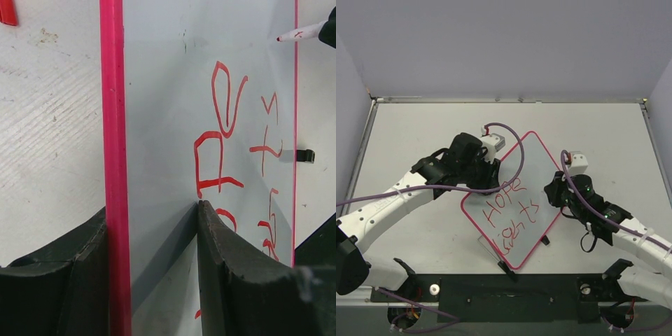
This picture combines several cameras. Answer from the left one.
The camera sees the point at (196, 216) at a depth of 14.5 cm.
The depth at the small black clip @ (305, 156) is 33.8 cm.
Depth comparison of the point at (325, 64) and the point at (153, 153): the farther is the point at (325, 64).
Measured from the camera, the point at (158, 181) is 11.8 cm away.
In camera coordinates, the point at (242, 90) has a depth of 19.0 cm.
Relative to the camera, the point at (322, 260) sits at a depth of 38.8 cm.
The depth at the point at (42, 271) is 6.0 cm.
